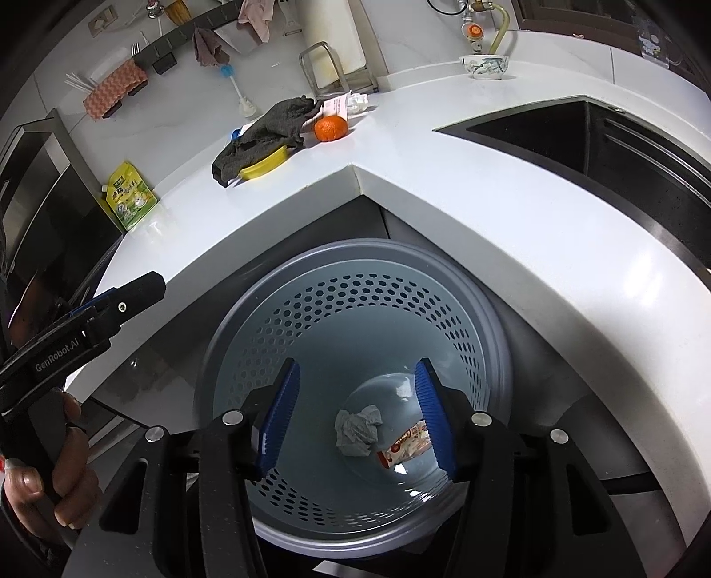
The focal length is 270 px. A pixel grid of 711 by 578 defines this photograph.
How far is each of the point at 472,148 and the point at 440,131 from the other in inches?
2.32

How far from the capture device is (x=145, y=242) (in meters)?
0.35

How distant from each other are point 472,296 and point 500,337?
3.7 cm

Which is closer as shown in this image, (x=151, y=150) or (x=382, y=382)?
(x=382, y=382)

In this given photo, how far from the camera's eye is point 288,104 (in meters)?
0.28

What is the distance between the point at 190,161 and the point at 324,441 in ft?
2.47

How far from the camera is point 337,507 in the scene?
8.46 inches

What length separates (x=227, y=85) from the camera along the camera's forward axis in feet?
1.61

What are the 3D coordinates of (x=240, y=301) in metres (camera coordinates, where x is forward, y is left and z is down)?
(0.264, 0.120, -0.002)

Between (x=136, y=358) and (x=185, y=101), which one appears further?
(x=185, y=101)

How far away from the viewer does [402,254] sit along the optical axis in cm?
23.3

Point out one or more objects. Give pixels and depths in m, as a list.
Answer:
- grey perforated waste bin (356, 258): 0.264 m
- red-and-white snack wrapper (407, 445): 0.343 m
- crumpled grey tissue (358, 430): 0.376 m

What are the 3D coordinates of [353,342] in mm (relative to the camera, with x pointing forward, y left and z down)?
(365, 4, 52)

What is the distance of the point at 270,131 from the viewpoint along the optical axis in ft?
0.97

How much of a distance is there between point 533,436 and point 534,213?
0.388ft

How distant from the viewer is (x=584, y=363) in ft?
0.30

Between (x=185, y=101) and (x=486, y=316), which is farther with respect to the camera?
(x=185, y=101)

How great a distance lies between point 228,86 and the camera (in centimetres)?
49.4
